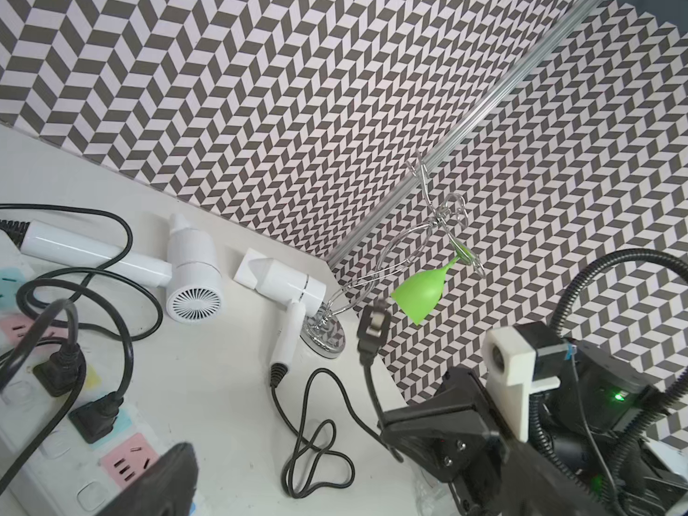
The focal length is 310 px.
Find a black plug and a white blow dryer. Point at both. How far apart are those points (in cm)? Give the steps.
Black plug: at (92, 418), depth ≈ 23.6 cm
White blow dryer: at (295, 290), depth ≈ 57.5 cm
Offset across the image ≈ 13.5 cm
Depth offset = 57.5 - 23.6 = 33.9 cm
Total distance = √(offset across the image² + depth offset²) = √(13.5² + 33.9²) = 36.5 cm
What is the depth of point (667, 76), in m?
0.666
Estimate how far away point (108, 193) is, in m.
0.455
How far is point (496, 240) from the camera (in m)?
0.808
